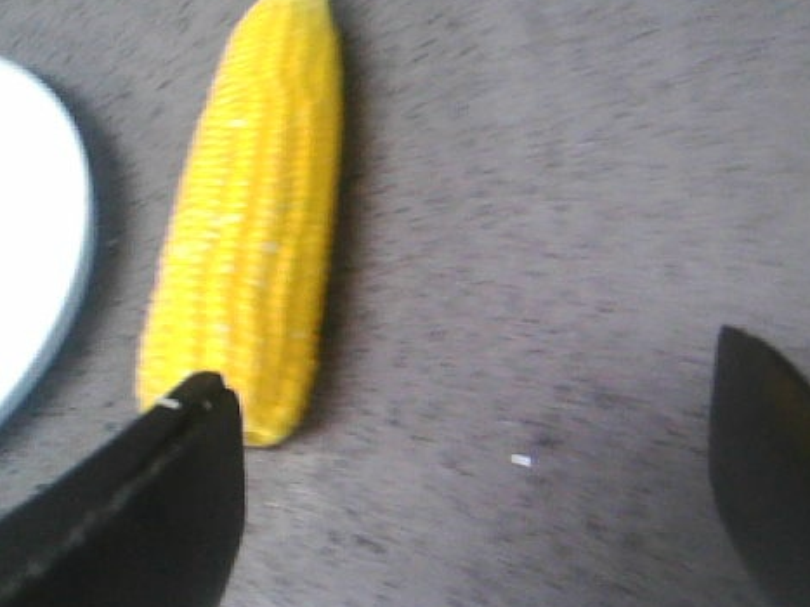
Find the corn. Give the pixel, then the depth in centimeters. 255,214, 26.4 centimeters
